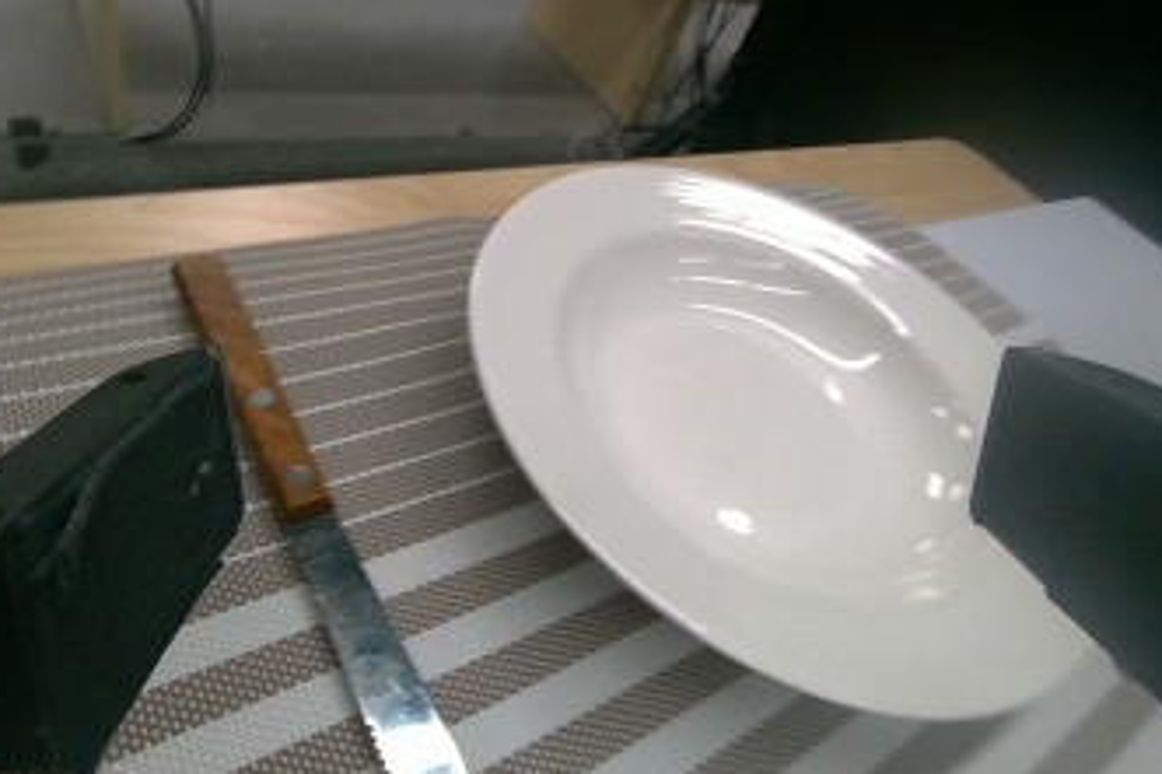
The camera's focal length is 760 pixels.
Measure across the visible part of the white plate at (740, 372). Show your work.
Real span ≈ 20.1 cm
Edges: (493, 230), (1083, 651)
Apparent span = sqrt((1083 - 493)^2 + (651 - 230)^2) = 725 px
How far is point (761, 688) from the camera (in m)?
0.20
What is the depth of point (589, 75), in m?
2.04
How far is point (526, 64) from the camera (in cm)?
204.8
